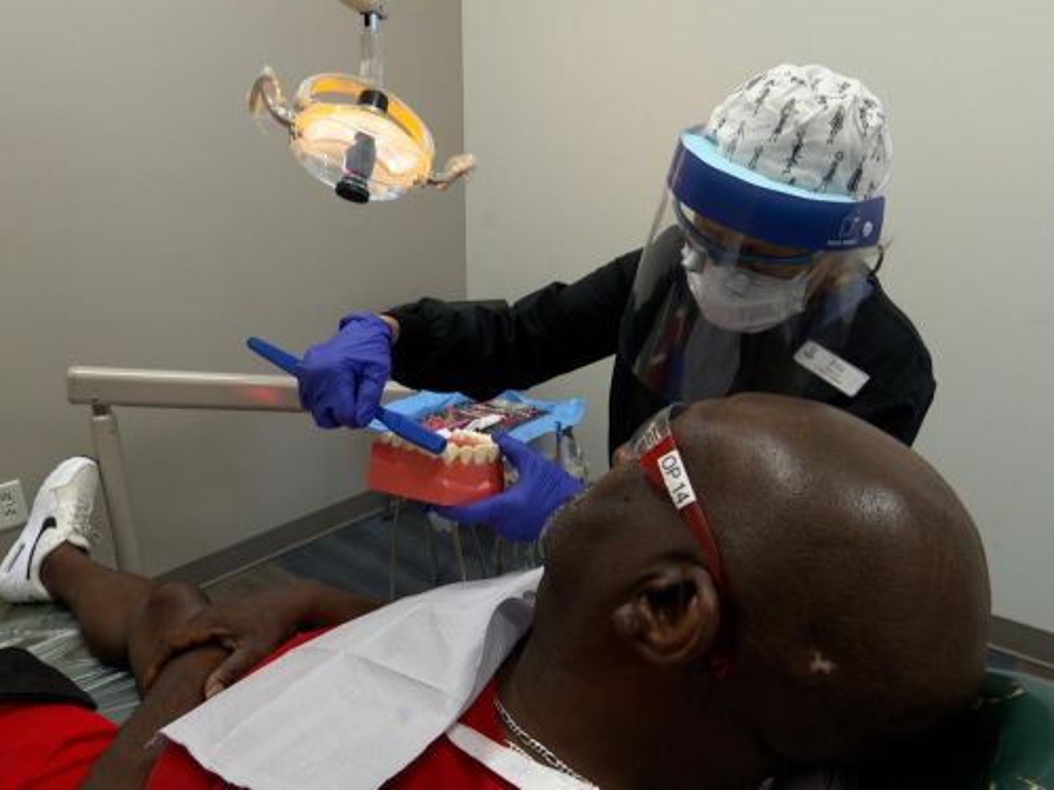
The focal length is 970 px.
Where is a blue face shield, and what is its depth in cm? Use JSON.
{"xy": [743, 279], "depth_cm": 90.3}
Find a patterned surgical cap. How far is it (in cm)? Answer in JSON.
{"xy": [806, 131], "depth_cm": 83.2}
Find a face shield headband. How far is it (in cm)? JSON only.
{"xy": [768, 203], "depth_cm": 81.0}
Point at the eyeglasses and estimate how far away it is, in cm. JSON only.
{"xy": [686, 504], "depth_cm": 65.2}
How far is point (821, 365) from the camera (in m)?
0.90
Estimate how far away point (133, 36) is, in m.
1.49
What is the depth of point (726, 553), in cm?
63.1
